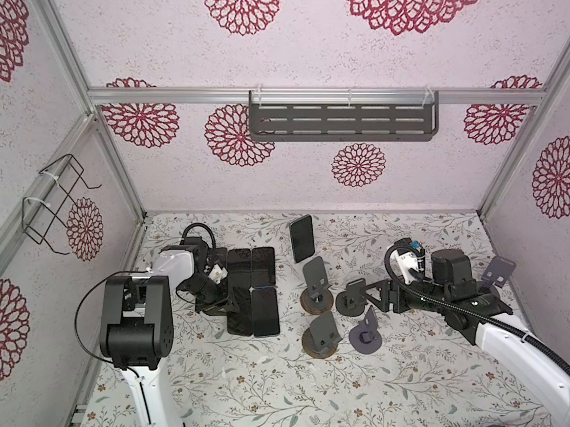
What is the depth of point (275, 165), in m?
1.15
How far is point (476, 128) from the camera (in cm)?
105.3
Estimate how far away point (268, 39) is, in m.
0.86
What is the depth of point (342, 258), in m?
1.12
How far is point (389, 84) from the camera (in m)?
0.95
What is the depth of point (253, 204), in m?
1.27
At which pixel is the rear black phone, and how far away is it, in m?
(301, 231), 1.005 m
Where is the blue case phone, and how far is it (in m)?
(262, 264), 1.101 m
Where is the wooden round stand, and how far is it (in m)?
(321, 339), 0.875 m
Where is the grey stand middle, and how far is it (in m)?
(352, 302), 0.963 m
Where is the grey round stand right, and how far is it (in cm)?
(496, 272), 98.2 cm
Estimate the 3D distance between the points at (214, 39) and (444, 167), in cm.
76.7
